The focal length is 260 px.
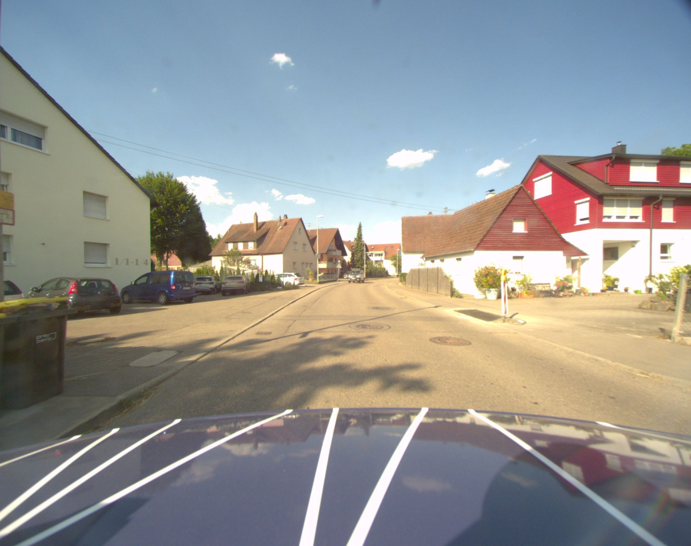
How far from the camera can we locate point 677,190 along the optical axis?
18301 millimetres

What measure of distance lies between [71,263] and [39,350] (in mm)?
14599

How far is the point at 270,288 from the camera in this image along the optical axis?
76.4 ft

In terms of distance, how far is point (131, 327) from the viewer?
25.3ft

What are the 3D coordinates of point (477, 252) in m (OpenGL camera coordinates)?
(8.03, 1.28, -16.51)

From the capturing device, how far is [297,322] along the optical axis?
8909 millimetres

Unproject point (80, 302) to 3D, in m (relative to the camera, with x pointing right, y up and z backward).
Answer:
(-9.28, -1.02, -8.83)

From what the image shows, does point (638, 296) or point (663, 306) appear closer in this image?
point (663, 306)

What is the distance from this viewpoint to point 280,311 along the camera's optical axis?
11.0 meters

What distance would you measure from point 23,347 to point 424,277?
65.7ft

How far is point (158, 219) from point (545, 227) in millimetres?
47205

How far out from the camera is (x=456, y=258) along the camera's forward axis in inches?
741

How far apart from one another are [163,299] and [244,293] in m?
8.80

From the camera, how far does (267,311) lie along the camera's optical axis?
10.7m

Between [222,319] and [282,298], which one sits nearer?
[222,319]

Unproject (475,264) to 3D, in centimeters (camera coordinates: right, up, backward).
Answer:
(798, 50, -1665)

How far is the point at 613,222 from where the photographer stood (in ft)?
57.7

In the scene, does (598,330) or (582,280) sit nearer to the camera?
(598,330)

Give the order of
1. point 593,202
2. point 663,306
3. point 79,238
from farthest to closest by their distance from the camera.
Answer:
point 593,202 → point 79,238 → point 663,306

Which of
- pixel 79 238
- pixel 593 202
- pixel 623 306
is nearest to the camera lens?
pixel 79 238

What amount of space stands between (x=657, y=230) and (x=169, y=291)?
29790 mm

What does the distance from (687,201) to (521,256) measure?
448 inches

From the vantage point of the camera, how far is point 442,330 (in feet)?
26.7
